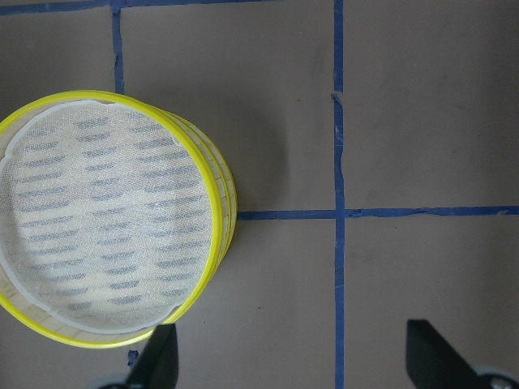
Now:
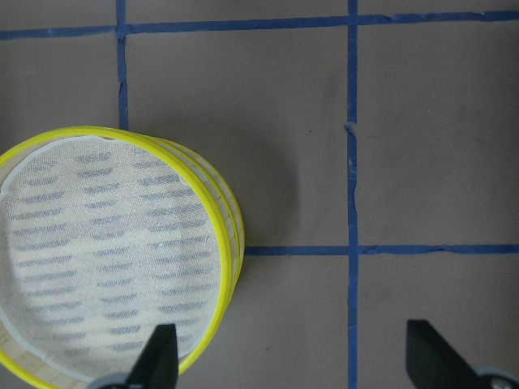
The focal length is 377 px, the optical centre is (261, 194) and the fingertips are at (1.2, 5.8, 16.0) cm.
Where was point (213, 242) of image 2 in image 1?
[205, 201]
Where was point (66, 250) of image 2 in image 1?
[68, 211]
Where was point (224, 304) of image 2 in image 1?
[215, 258]
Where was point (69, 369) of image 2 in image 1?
[72, 321]
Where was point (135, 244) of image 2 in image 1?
[133, 204]
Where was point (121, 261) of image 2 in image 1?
[119, 220]
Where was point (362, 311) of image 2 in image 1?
[348, 271]
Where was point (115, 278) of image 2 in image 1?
[114, 236]
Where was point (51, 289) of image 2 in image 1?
[54, 248]
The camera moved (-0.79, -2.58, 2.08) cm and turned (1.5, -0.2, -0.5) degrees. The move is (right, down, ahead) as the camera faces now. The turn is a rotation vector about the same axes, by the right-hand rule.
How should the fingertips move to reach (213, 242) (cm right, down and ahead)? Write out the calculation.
In image 1: (205, 201)
Lens distortion: small
Without the rotation = (205, 201) rotated by (-1.5, 0.2, 0.5) degrees = (206, 210)
Parallax in y = 210 - 242 = -32 px
Pixels from centre = 210 - 194 = 16 px
Depth = (focal length * move down - pixels from centre * move ahead) / parallax = (377 * (-2.58) - 16 * 2.08) / (-32) = (-972.66 - 33.28) / (-32) = -1005.94 / (-32) = 31.4 cm
Right of the camera = (x - centre x) * depth / focal length = (213 - 261) * 31.4 / 377 = -4.0 cm
Down from the camera = (y - centre y) * depth / focal length = (242 - 194) * 31.4 / 377 = 4.0 cm
From the fingertips = (right, down, depth) - fingertips = (-4.0, 4.0, 31.4) - (1.2, 5.8, 16.0) = (-5.2, -1.8, 15.4) cm
Between the fingers? no
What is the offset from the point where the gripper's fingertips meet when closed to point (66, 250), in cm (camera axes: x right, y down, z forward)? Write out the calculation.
In image 1: (68, 211)
Lens distortion: small
Without the rotation = (68, 211) rotated by (-1.5, 0.2, 0.5) degrees = (69, 219)
Parallax in y = 219 - 250 = -31 px
Pixels from centre = 219 - 194 = 25 px
Depth = (focal length * move down - pixels from centre * move ahead) / parallax = (377 * (-2.58) - 25 * 2.08) / (-31) = (-972.66 - 52) / (-31) = -1024.66 / (-31) = 33.1 cm
Right of the camera = (x - centre x) * depth / focal length = (66 - 261) * 33.1 / 377 = -17.1 cm
Down from the camera = (y - centre y) * depth / focal length = (250 - 194) * 33.1 / 377 = 4.9 cm
From the fingertips = (right, down, depth) - fingertips = (-17.1, 4.9, 33.1) - (1.2, 5.8, 16.0) = (-18.3, -0.9, 17.1) cm
Between the fingers? no
